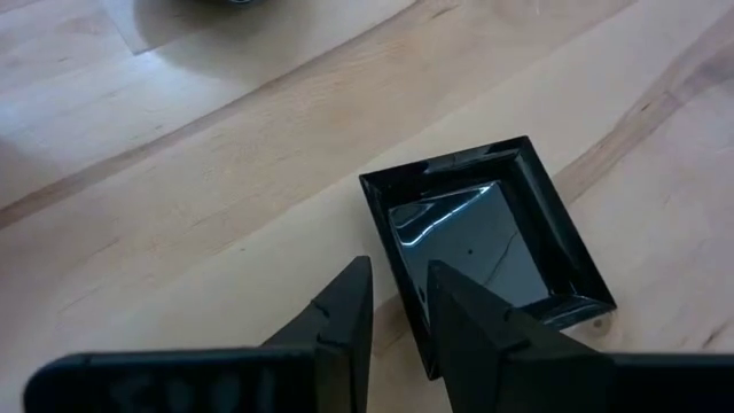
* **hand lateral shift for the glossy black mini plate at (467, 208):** right: 2.4 cm
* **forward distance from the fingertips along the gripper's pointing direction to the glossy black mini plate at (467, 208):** 2.5 cm
